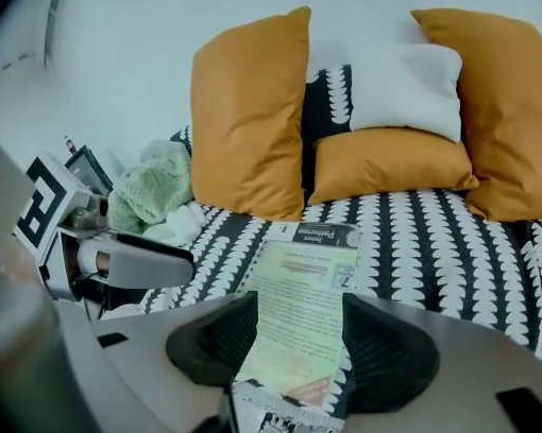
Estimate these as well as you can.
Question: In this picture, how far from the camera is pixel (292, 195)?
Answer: 13.6 in

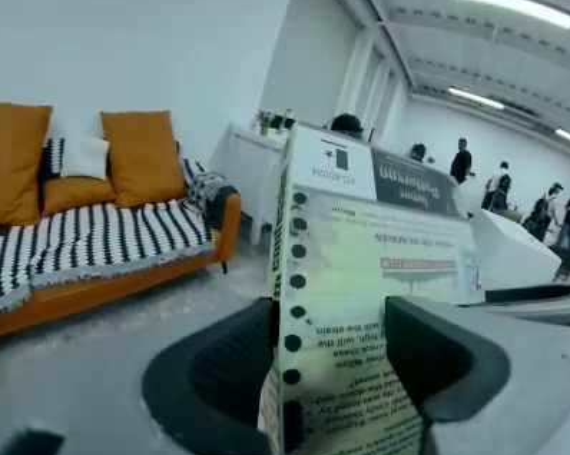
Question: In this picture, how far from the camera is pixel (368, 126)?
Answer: 136.4 in

